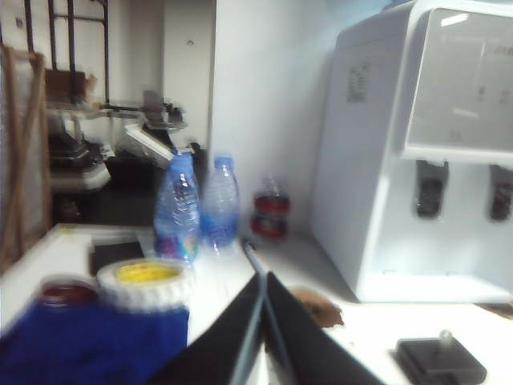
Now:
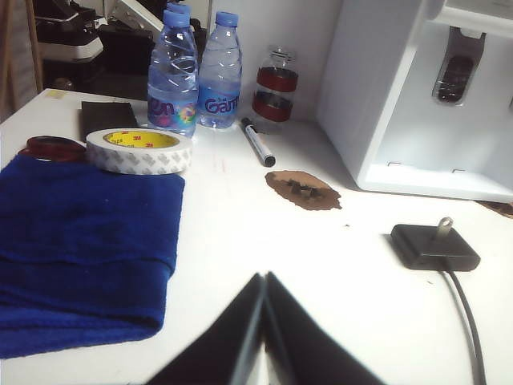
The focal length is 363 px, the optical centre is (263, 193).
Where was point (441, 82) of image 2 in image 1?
[417, 201]
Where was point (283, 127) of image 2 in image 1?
[281, 242]
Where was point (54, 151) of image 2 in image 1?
[66, 295]
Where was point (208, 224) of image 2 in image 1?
hidden
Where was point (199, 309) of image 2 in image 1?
out of view
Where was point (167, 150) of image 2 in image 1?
[172, 280]
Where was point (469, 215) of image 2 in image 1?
[469, 320]
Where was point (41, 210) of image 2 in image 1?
[55, 357]
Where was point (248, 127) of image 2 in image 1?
[247, 244]
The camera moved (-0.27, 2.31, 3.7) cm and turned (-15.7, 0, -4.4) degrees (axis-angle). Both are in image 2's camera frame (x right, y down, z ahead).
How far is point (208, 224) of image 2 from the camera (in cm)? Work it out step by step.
Same point in image 1: hidden, so can't triangulate
Depth ≈ 37.3 cm
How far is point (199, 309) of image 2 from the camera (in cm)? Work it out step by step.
Same point in image 1: out of view, so can't triangulate
Depth ≈ 28.3 cm
